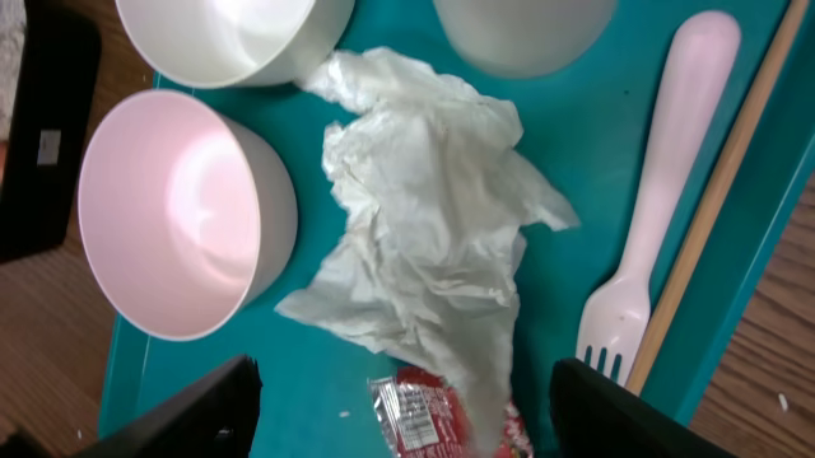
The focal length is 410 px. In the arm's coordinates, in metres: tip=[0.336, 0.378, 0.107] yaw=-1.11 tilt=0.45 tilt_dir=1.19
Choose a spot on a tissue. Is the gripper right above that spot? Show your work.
Tissue: at (437, 190)
Spot straight below the gripper: (455, 306)
Error right in the picture ≈ -0.005 m
Error up in the picture ≈ 0.042 m
Picture right, in the arm's axes = (cos(yaw), sin(yaw)) = (cos(-1.11), sin(-1.11)) = (0.445, -0.896)
Picture up, in the arm's axes = (-sin(yaw), cos(yaw)) = (0.896, 0.445)
Move = error right * picture right + error up * picture up = -0.005 * (0.445, -0.896) + 0.042 * (0.896, 0.445) = (0.035, 0.023) m
Target = tip + move = (0.336, 0.378) + (0.035, 0.023) = (0.371, 0.401) m
Length of the move = sqrt(0.035^2 + 0.023^2) = 0.042 m
Lined up (within 0.02 m)? 0.042 >= 0.02, so no
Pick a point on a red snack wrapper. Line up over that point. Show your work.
Red snack wrapper: at (420, 412)
Spot straight below the gripper: (455, 306)
Error right in the picture ≈ -0.017 m
Error up in the picture ≈ -0.054 m
Picture right, in the arm's axes = (cos(yaw), sin(yaw)) = (cos(-1.11), sin(-1.11)) = (0.445, -0.896)
Picture up, in the arm's axes = (-sin(yaw), cos(yaw)) = (0.896, 0.445)
Move = error right * picture right + error up * picture up = -0.017 * (0.445, -0.896) + (-0.054) * (0.896, 0.445) = (-0.056, -0.009) m
Target = tip + move = (0.336, 0.378) + (-0.056, -0.009) = (0.280, 0.369) m
Length of the move = sqrt((-0.056)^2 + (-0.009)^2) = 0.057 m
Lined up before moving (within 0.02 m)? 0.057 >= 0.02, so no
